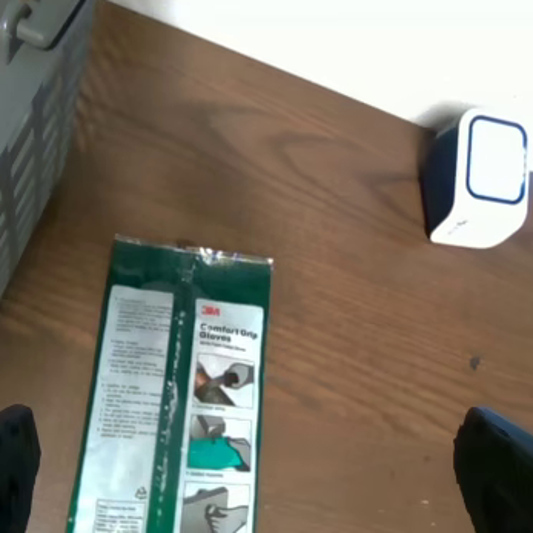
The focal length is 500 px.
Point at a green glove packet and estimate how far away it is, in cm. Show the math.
Pixel: (186, 395)
Edge pixels: (92, 384), (262, 407)
Span in the image = √((262 − 92)² + (407 − 384)²) = 172 px
Physical span ≈ 13.9 cm
Distance from the camera = focal length × physical span ÷ span in the image = 500 × 13.9 ÷ 172 = 40.4 cm
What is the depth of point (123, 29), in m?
0.517
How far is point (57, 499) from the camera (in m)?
0.352
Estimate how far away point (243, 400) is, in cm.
41.4
